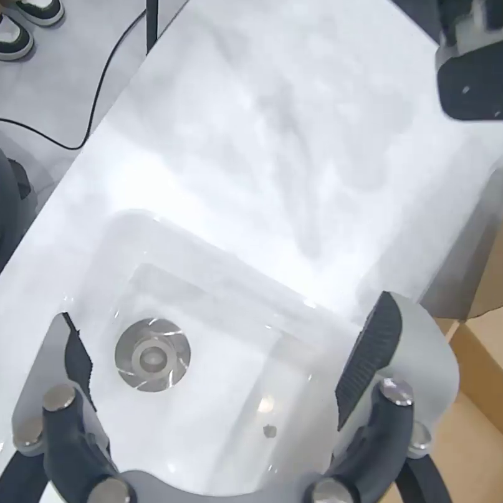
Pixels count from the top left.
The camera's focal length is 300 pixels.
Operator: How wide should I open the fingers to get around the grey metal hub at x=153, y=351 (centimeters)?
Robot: 5.3 centimeters
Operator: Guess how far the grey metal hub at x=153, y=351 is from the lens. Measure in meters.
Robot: 0.216 meters
